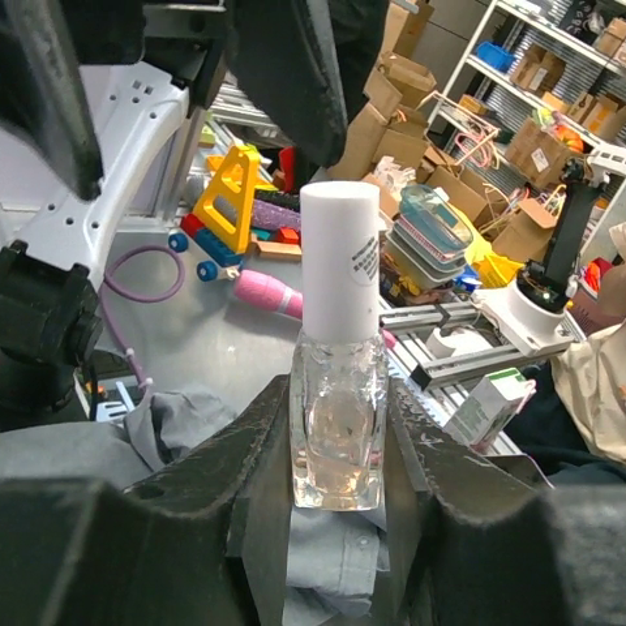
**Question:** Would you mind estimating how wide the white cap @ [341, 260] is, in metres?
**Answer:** 0.015 metres

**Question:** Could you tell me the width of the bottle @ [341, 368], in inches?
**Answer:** 0.7 inches

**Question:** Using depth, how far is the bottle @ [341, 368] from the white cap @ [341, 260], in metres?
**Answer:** 0.023 metres

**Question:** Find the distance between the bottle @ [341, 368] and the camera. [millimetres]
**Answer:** 117 millimetres

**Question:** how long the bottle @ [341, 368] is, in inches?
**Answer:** 2.8 inches

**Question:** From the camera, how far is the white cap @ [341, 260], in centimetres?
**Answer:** 10.8 centimetres

